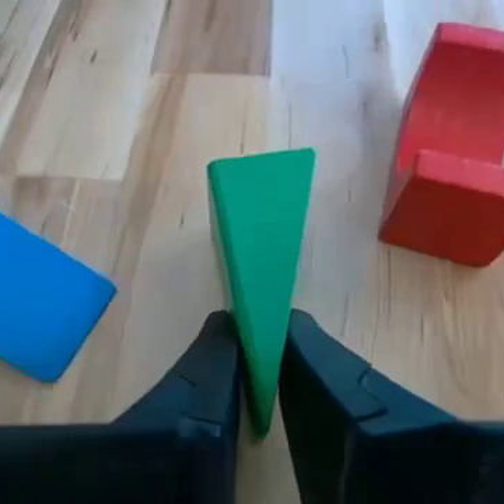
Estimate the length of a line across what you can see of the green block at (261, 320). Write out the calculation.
Actual size ~ 5.7 cm
Edge pixels: (261, 156), (261, 437)
Size in the image = 437 - 156 = 281 px
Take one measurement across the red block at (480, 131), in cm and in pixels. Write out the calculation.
Actual size ~ 6.6 cm
Edge pixels: (454, 261), (500, 33)
Size in the image = sqrt((500 - 454)**2 + (261 - 33)**2) = 233 px
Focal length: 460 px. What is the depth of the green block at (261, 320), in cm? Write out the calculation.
Depth = focal length * actual size / size in the image = 460 * 5.7 / 281 = 9.3 cm
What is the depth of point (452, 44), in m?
0.128
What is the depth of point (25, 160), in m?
0.150
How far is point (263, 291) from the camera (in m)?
0.089
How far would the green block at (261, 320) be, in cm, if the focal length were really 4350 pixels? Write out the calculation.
Depth = focal length * actual size / size in the image = 4350 * 5.7 / 281 = 88.2 cm
